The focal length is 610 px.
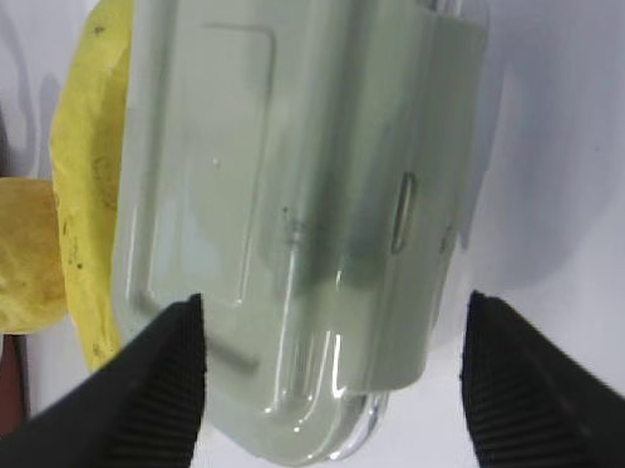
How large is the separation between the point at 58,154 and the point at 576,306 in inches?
8.03

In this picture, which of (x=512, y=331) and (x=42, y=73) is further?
(x=42, y=73)

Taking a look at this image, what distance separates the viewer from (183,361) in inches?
4.16

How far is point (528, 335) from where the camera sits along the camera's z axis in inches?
3.88

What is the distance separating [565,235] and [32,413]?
0.332 meters

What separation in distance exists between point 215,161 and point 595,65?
3.82 inches

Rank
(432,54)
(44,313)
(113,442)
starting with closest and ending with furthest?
1. (113,442)
2. (432,54)
3. (44,313)

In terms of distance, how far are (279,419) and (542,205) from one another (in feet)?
0.282

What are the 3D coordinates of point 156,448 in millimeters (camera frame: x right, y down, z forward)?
(-23, 32, 94)

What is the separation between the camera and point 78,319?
0.256 meters

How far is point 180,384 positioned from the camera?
4.12 inches

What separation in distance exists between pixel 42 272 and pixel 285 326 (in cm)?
17.4

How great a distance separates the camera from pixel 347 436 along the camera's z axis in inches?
5.62

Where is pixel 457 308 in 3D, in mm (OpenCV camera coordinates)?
(42, 22, 179)

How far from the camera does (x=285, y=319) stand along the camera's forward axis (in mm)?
142

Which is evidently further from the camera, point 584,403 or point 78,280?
point 78,280

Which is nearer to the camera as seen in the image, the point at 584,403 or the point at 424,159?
the point at 584,403

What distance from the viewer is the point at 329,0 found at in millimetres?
126

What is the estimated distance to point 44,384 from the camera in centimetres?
36.1

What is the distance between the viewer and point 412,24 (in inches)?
4.76

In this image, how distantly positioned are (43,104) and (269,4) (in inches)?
9.69

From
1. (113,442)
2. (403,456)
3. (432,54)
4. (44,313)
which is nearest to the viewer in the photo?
(113,442)

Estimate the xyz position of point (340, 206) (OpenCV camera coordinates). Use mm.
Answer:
(6, -6, 131)
